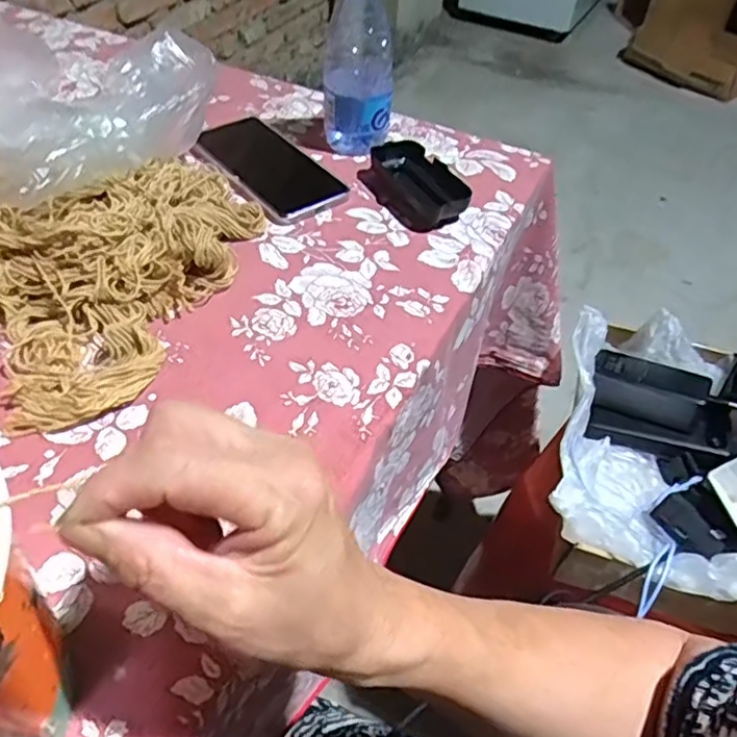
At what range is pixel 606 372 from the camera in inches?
29.28

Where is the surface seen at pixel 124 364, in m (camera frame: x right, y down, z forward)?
(-0.159, -0.002, 0.413)

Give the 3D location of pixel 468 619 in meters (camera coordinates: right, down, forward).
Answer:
(0.044, 0.109, 0.276)

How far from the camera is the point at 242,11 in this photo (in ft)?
6.488

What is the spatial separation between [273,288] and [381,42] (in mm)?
276

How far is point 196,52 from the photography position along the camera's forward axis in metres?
0.514

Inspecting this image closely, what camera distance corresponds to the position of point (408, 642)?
24.9 centimetres

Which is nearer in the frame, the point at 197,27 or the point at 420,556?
the point at 420,556

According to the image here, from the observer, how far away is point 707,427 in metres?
0.731

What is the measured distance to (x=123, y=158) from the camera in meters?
0.487

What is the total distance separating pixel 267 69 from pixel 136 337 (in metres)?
1.978

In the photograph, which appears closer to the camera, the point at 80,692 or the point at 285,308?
the point at 80,692

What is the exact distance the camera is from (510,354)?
2.612 ft

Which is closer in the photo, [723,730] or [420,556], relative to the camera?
[723,730]

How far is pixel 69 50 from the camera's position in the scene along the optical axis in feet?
2.540

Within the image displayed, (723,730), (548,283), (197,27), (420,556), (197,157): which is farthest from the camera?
(197,27)

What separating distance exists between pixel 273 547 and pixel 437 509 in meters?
1.056

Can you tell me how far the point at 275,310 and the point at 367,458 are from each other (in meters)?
0.147

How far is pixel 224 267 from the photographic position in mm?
474

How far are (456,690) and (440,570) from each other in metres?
1.028

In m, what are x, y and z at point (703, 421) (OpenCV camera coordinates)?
(0.396, 0.062, 0.749)

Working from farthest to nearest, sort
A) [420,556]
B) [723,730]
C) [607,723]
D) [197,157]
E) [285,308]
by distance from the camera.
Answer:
1. [420,556]
2. [197,157]
3. [285,308]
4. [607,723]
5. [723,730]

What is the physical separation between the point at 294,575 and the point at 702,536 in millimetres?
547
